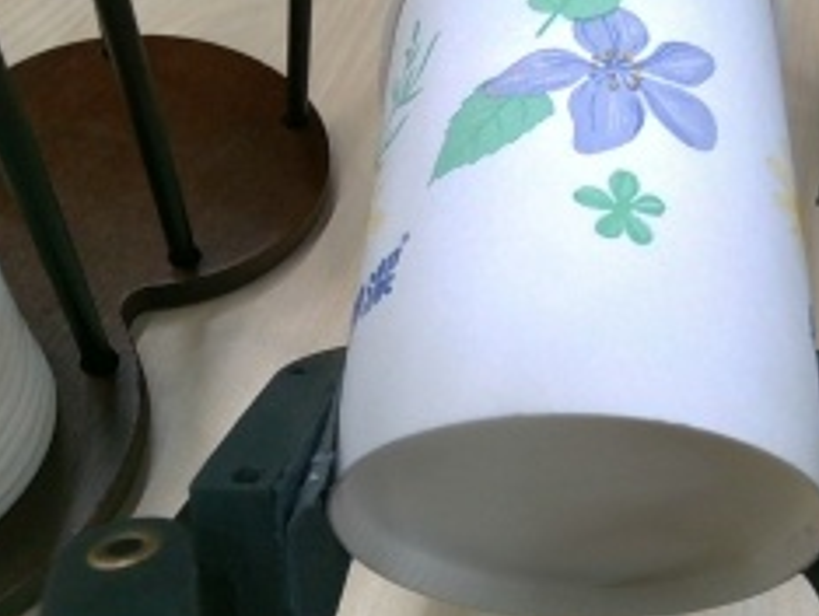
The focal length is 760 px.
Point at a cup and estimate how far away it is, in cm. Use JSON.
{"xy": [582, 463], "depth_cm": 6.4}
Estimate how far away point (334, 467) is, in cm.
7.4
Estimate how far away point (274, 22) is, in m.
0.287
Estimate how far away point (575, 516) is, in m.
0.073
